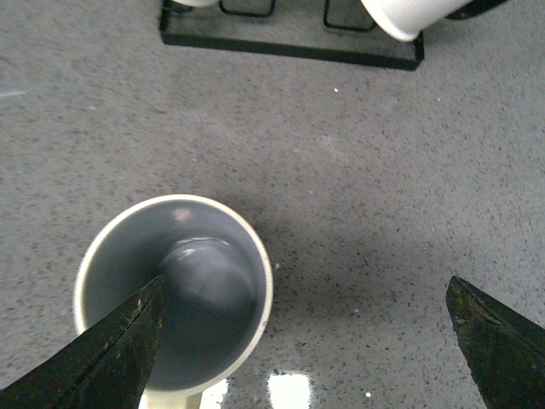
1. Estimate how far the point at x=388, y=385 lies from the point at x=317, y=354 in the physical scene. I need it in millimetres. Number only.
53
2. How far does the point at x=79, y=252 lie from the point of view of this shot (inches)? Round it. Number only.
9
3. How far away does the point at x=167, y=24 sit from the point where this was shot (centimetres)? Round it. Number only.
28
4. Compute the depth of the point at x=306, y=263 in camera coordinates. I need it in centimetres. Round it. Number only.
24
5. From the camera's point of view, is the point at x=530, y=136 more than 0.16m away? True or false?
True.
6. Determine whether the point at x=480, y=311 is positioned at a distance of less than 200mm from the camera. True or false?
True.
